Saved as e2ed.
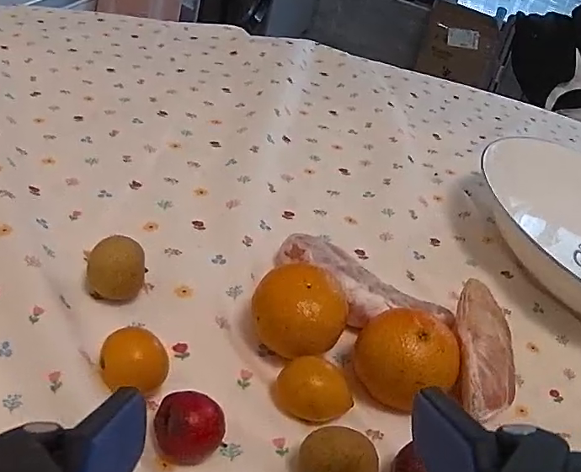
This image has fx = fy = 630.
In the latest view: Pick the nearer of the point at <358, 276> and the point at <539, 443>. That's the point at <539, 443>.
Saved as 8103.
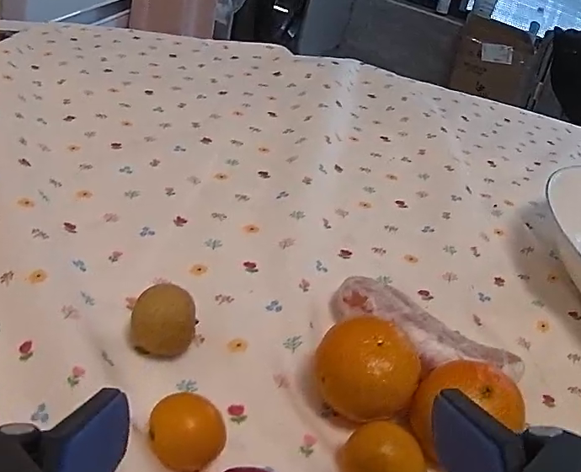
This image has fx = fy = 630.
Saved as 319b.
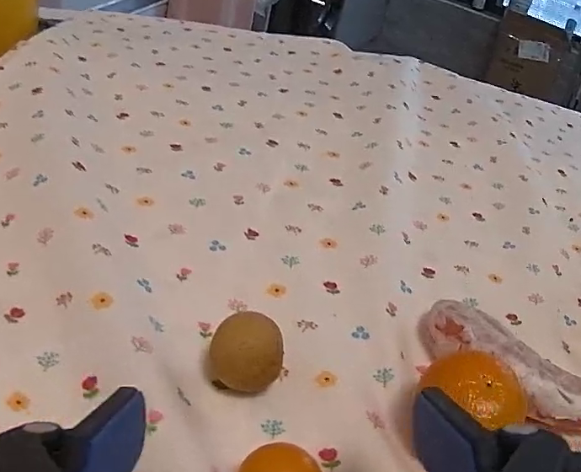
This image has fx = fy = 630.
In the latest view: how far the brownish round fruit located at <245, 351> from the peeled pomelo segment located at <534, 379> It comes to 107 mm.
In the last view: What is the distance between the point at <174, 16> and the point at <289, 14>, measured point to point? Just about 619 mm.
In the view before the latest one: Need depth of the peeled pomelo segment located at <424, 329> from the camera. I'd say 251 mm.
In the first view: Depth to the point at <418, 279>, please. The camera is 326 mm from the point at <418, 279>.
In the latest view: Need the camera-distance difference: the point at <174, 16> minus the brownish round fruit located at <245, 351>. The point at <174, 16> is 974 mm farther back.
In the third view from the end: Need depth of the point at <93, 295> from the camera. The depth is 258 mm.
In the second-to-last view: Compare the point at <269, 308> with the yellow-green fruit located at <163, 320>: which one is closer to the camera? Looks like the yellow-green fruit located at <163, 320>.
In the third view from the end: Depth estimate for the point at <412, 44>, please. The point at <412, 44> sits about 2739 mm away.
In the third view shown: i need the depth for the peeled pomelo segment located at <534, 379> Around 216 mm.
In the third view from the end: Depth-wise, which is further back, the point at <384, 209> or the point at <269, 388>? It's the point at <384, 209>.
